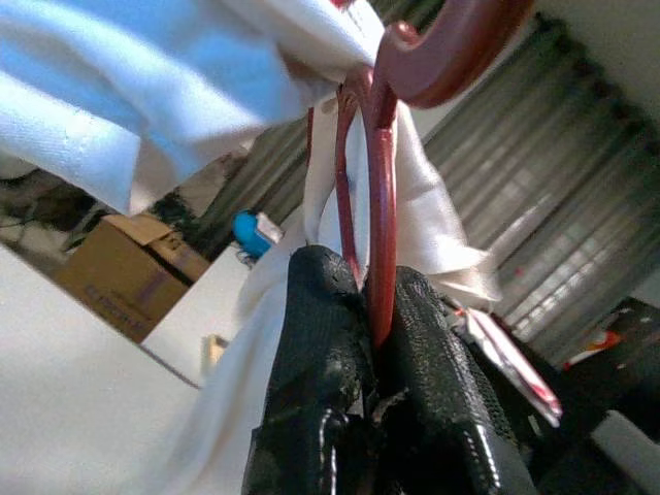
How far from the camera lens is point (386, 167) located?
0.229 ft

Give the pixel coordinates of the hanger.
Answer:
(384,205)

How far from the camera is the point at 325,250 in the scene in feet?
0.273

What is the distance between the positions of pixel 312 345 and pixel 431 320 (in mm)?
20

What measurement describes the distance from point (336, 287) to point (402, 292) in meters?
0.012

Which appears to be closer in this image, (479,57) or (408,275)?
(479,57)

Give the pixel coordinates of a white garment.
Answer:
(156, 92)

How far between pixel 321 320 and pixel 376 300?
0.40 inches

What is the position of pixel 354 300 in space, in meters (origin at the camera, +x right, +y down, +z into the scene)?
(0.004, 0.009, 0.069)

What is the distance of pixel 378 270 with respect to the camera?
69mm

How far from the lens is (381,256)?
6.9cm

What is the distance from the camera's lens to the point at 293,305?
0.070 m

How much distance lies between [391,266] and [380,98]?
0.028 meters

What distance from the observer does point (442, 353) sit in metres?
0.062

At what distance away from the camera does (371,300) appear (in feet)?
0.225

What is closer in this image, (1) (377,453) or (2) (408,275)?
(1) (377,453)

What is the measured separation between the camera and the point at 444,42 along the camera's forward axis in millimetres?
56

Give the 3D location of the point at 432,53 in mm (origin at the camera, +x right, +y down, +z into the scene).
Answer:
(15, -27, 58)
